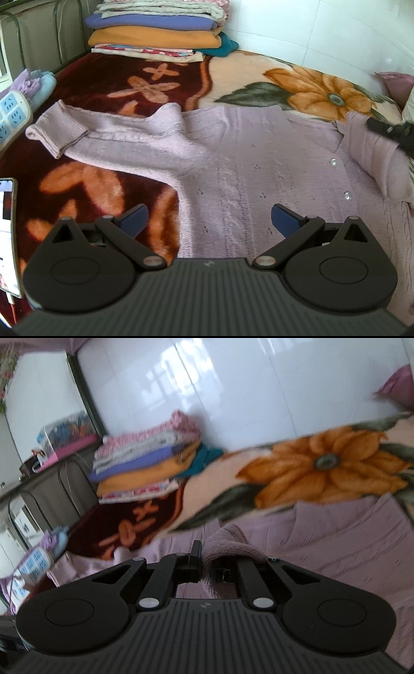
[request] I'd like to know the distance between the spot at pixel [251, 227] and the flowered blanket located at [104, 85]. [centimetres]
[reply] Approx. 43.2 centimeters.
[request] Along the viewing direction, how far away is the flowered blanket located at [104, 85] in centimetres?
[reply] Approx. 38.6 centimeters.
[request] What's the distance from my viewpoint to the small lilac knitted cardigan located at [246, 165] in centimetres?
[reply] Approx. 26.6 centimeters.
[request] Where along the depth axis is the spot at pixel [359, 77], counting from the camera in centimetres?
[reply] Approx. 72.5 centimeters.
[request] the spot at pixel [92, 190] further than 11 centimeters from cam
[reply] Yes.
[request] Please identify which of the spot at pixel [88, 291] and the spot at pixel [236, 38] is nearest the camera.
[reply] The spot at pixel [88, 291].
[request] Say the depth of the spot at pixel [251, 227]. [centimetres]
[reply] Approx. 20.2 centimeters.
